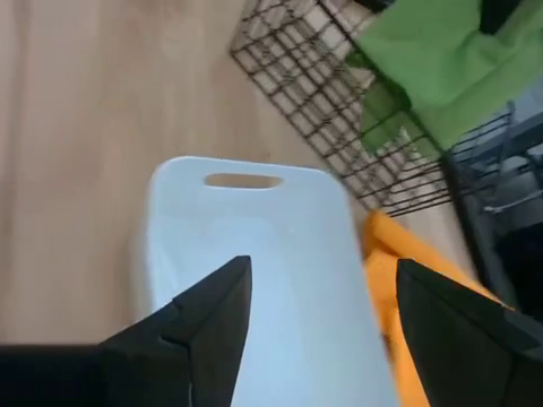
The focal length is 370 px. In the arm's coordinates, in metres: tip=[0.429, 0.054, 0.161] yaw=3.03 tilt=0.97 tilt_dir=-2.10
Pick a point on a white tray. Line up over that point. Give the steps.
White tray: pixel (315, 363)
Where the gripper would land: (172, 338)
Gap right in the picture: about 0.108 m
Gap up in the picture: about -0.011 m
Picture right, in the arm's axes = (cos(yaw), sin(yaw)) = (cos(3.03), sin(3.03)) = (-0.994, 0.111)
Picture up, in the arm's axes = (-sin(yaw), cos(yaw)) = (-0.111, -0.994)
Move = gap right * picture right + gap up * picture up = 0.108 * (-0.994, 0.111) + (-0.011) * (-0.111, -0.994) = (-0.106, 0.023) m
Goal = tip + move = (0.429, 0.054) + (-0.106, 0.023) = (0.323, 0.077) m
Distance to move = sqrt((-0.106)^2 + 0.023^2) = 0.108 m
Already lined up (within 0.02 m)? 0.108 >= 0.02, so no
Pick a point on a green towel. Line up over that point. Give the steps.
Green towel: pixel (458, 69)
Where the gripper would land: (172, 338)
Gap right in the picture: about 0.158 m
Gap up in the picture: about 0.199 m
Picture right, in the arm's axes = (cos(yaw), sin(yaw)) = (cos(3.03), sin(3.03)) = (-0.994, 0.111)
Picture up, in the arm's axes = (-sin(yaw), cos(yaw)) = (-0.111, -0.994)
Move = gap right * picture right + gap up * picture up = 0.158 * (-0.994, 0.111) + 0.199 * (-0.111, -0.994) = (-0.179, -0.180) m
Goal = tip + move = (0.429, 0.054) + (-0.179, -0.180) = (0.250, -0.126) m
Distance to move = sqrt((-0.179)^2 + (-0.180)^2) = 0.254 m
Already lined up (within 0.02 m)? 0.254 >= 0.02, so no
